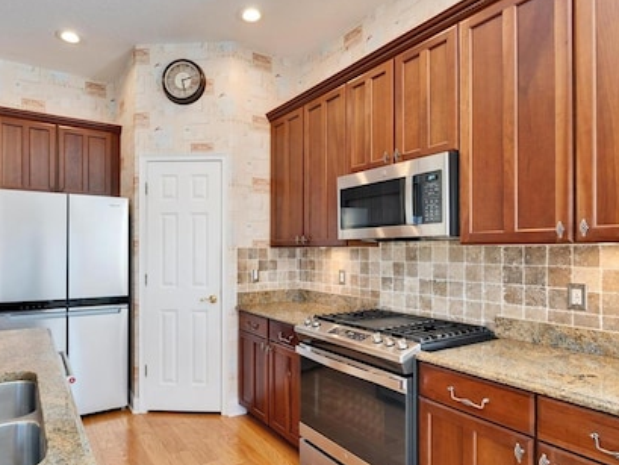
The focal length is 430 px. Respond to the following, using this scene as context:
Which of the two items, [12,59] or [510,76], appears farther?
[12,59]

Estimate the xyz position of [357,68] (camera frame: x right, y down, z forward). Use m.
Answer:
(0.28, -1.01, 2.80)

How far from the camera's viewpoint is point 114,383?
3.36 m

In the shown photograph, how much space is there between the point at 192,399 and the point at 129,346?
0.72 meters

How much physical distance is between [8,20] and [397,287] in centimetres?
337

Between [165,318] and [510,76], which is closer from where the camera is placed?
[510,76]

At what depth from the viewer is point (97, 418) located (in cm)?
323

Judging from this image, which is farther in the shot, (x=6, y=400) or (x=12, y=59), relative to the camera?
(x=12, y=59)

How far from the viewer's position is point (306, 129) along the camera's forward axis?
10.9 feet

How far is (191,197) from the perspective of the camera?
3495 mm

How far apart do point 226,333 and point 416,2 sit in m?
2.72

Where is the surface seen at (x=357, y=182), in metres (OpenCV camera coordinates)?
(0.28, -0.30, 2.69)

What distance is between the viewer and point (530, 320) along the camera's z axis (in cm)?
220

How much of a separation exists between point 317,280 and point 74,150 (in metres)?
2.43

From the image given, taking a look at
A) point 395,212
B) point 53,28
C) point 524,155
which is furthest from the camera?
point 53,28

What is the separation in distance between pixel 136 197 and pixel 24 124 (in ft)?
3.78

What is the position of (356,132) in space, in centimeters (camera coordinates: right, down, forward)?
(28, -62, 282)

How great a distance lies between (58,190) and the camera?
3.61 m

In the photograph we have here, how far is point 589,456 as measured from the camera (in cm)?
144

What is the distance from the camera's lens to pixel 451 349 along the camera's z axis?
2.05 meters

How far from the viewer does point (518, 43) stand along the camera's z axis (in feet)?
6.55

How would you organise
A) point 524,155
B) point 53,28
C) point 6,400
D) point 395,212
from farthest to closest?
point 53,28
point 395,212
point 524,155
point 6,400

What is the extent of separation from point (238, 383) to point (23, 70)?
3.39 m
